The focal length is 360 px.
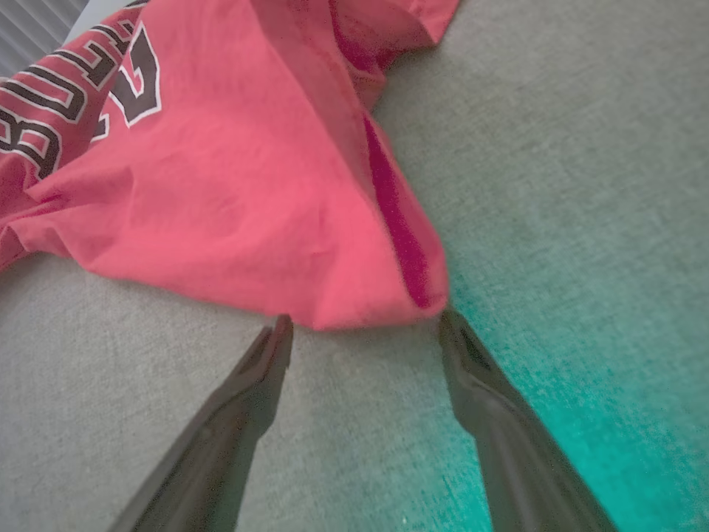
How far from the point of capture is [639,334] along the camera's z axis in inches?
3.27

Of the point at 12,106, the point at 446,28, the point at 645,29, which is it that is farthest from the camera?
the point at 12,106

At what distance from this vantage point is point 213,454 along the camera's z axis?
6.4 centimetres

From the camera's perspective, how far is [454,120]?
0.125 meters

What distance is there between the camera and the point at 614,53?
112 millimetres

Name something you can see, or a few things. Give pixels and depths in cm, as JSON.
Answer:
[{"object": "green glow", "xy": [589, 383], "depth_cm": 8.3}]

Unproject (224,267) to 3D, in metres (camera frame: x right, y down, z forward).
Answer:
(-0.043, 0.001, 0.121)

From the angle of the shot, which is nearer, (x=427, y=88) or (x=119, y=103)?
(x=427, y=88)

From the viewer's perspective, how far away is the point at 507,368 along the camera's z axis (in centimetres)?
9.1

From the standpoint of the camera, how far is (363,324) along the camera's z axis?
101 mm

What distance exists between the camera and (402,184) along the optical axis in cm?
10.9

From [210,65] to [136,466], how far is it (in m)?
0.148

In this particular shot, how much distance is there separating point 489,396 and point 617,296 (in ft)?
0.141

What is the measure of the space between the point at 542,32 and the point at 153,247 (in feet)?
0.521

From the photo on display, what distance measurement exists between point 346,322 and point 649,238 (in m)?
0.081

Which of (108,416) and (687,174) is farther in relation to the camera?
(108,416)

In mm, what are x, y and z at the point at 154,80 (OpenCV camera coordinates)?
(-95, -88, 179)

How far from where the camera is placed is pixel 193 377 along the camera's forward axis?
121 mm
